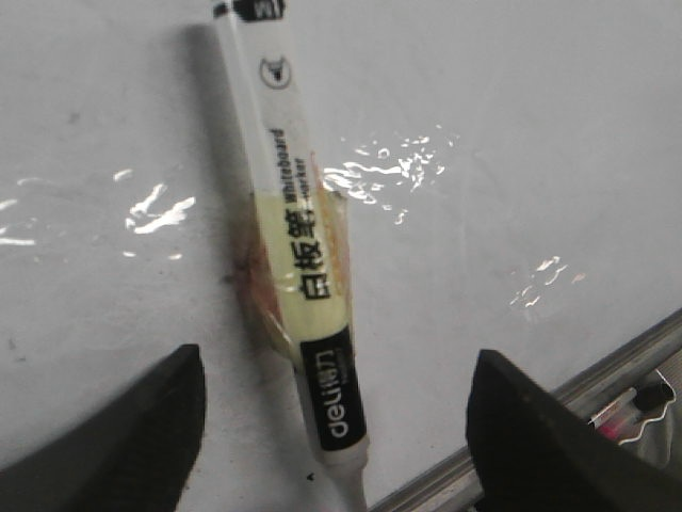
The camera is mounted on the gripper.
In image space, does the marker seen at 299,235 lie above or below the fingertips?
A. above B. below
A.
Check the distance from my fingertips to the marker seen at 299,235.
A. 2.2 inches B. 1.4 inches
B.
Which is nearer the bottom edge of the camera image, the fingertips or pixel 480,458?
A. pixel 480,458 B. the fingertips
A.
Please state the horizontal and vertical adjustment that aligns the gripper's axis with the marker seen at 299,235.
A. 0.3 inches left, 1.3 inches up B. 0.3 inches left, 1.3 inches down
A.
